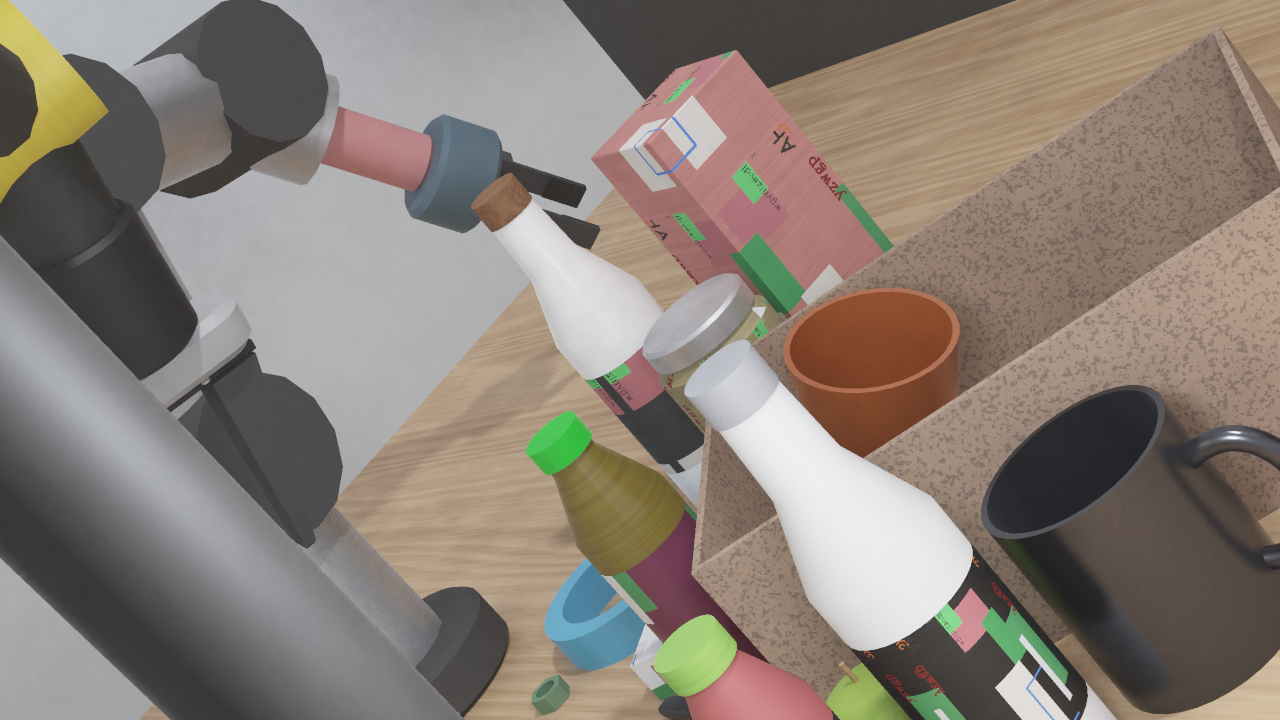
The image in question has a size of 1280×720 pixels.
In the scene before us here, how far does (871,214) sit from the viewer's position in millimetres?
1608

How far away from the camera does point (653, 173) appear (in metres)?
1.265

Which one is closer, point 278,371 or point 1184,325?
point 1184,325

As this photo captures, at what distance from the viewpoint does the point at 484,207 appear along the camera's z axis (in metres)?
1.310

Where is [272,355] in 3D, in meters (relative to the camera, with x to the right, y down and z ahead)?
(-0.542, -0.007, 3.524)

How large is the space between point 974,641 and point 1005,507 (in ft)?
0.315

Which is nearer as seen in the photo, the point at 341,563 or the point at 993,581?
the point at 993,581

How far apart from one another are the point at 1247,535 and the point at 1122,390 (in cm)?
7.5

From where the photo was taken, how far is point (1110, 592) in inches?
35.59

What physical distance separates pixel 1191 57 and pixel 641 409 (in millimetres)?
381

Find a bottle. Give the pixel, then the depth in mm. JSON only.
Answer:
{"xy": [889, 563], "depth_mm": 860}

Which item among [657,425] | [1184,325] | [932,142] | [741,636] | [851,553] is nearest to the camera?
[851,553]

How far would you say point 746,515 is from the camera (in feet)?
3.661

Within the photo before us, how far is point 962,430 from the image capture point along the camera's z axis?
3.245 feet

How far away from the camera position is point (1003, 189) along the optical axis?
115.0cm

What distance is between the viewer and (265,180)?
11.558 feet

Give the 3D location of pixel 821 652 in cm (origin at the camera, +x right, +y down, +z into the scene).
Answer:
(7.9, 12.7, 104.0)

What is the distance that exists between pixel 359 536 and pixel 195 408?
0.134 metres
